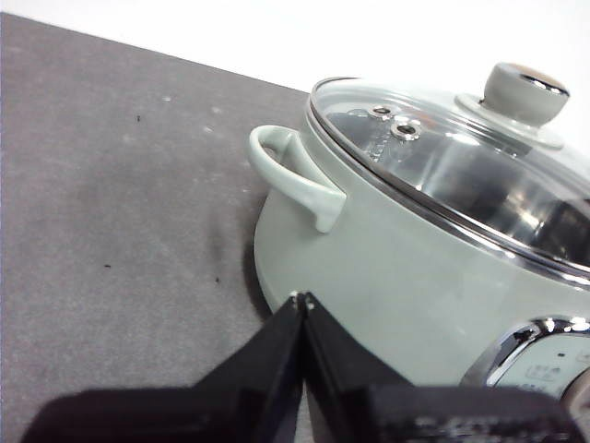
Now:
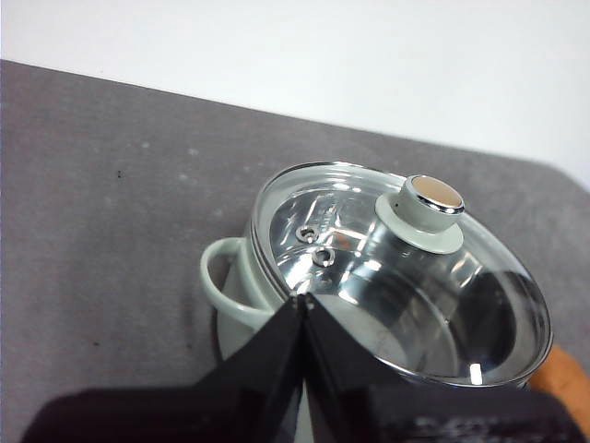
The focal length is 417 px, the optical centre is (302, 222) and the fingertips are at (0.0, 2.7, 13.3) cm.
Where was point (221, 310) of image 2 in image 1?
[279, 185]
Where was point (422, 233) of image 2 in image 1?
[518, 123]
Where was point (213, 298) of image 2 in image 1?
[268, 170]
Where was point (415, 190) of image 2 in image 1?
[513, 69]
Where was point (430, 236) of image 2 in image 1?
[528, 129]
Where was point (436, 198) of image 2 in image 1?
[541, 77]
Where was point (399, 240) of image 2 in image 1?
[491, 131]
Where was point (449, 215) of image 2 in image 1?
[555, 96]
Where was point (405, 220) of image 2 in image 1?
[496, 110]
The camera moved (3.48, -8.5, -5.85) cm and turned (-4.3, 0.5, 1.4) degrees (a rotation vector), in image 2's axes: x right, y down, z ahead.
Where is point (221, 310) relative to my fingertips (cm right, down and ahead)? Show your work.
Same point in image 1: (279, 185)
Lens distortion: small
With the camera's turn undone = (279, 185) rotated by (4.3, -0.5, -1.4) degrees = (274, 154)
Disparity in y = 154 - 310 = -156 px
Pixels from centre = 154 - 222 = -68 px
Depth = (focal length · move down - pixels from centre · move ahead) / disparity = (417 · (-8.5) - (-68) · (-5.85)) / (-156) = (-3544.5 - 397.8) / (-156) = -3942.3 / (-156) = 25.3 cm
Right of the camera = (x - centre x) · depth / focal length = (221 - 302) · 25.3 / 417 = -4.9 cm
Down from the camera = (y - centre y) · depth / focal length = (310 - 222) · 25.3 / 417 = 5.3 cm
From the fingertips = (right, down, depth) - fingertips = (-4.9, 5.3, 25.3) - (0.0, 2.7, 13.3) = (-4.9, 2.6, 12.0) cm
Between the fingers? no
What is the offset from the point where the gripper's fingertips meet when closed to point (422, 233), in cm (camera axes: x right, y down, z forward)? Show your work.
Same point in image 1: (518, 123)
Lens distortion: small
With the camera's turn undone = (518, 123) rotated by (4.3, -0.5, -1.4) degrees = (515, 84)
Disparity in y = 84 - 233 = -149 px
Pixels from centre = 84 - 222 = -138 px
Depth = (focal length · move down - pixels from centre · move ahead) / disparity = (417 · (-8.5) - (-138) · (-5.85)) / (-149) = (-3544.5 - 807.3) / (-149) = -4351.8 / (-149) = 29.2 cm
Right of the camera = (x - centre x) · depth / focal length = (422 - 302) · 29.2 / 417 = 8.4 cm
Down from the camera = (y - centre y) · depth / focal length = (233 - 222) · 29.2 / 417 = 0.8 cm
From the fingertips = (right, down, depth) - fingertips = (8.4, 0.8, 29.2) - (0.0, 2.7, 13.3) = (8.4, -1.9, 15.9) cm
Between the fingers? no
